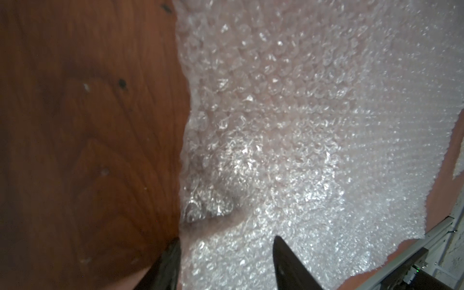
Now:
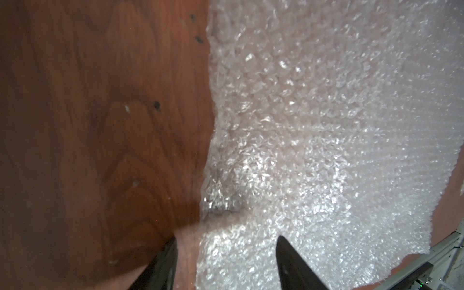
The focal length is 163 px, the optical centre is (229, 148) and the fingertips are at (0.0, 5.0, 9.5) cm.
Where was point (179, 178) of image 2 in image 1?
[155, 166]
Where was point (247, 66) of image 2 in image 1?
[223, 39]
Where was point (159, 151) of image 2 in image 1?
[128, 135]
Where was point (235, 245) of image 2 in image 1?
[222, 237]
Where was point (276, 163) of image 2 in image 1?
[262, 147]
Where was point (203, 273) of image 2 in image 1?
[188, 269]
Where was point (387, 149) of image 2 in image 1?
[379, 132]
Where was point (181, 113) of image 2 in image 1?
[151, 92]
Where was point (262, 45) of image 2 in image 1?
[238, 15]
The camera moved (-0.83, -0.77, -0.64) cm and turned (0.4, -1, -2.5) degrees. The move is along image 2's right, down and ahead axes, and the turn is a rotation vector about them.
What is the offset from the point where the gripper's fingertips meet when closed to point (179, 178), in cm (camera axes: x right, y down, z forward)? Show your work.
Same point in image 1: (155, 166)
Lens distortion: small
Without the rotation = (155, 166) rotated by (-0.4, 1, 2.5) degrees = (158, 164)
Disparity in x = 158 − 179 = -21 px
Pixels from centre = 158 − 229 = -71 px
Depth = (focal length × move right − pixels from centre × move ahead) ÷ disparity = (163 × (-0.83) − (-71) × (-0.64)) ÷ (-21) = (-135.29 − 45.44) ÷ (-21) = -180.73 ÷ (-21) = 8.6 cm
Right of the camera = (x − centre x) × depth ÷ focal length = (179 − 229) × 8.6 ÷ 163 = -2.6 cm
Down from the camera = (y − centre y) × depth ÷ focal length = (178 − 148) × 8.6 ÷ 163 = 1.6 cm
From the fingertips = (right, down, depth) − fingertips = (-2.6, 1.6, 8.6) − (0.0, 5.0, 9.5) = (-2.6, -3.4, -0.9) cm
Between the fingers? no
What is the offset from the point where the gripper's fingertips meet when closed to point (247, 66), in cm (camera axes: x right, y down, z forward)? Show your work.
Same point in image 1: (223, 39)
Lens distortion: small
Without the rotation = (223, 39) rotated by (-0.4, 1, 2.5) degrees = (231, 41)
Disparity in y = 41 − 66 = -25 px
Pixels from centre = 41 − 148 = -107 px
Depth = (focal length × move down − pixels from centre × move ahead) ÷ disparity = (163 × (-0.77) − (-107) × (-0.64)) ÷ (-25) = (-125.51 − 68.48) ÷ (-25) = -193.99 ÷ (-25) = 7.8 cm
Right of the camera ≈ 0.9 cm
Down from the camera ≈ -3.6 cm
From the fingertips = (right, down, depth) − fingertips = (0.9, -3.6, 7.8) − (0.0, 5.0, 9.5) = (0.9, -8.6, -1.7) cm
Between the fingers? no
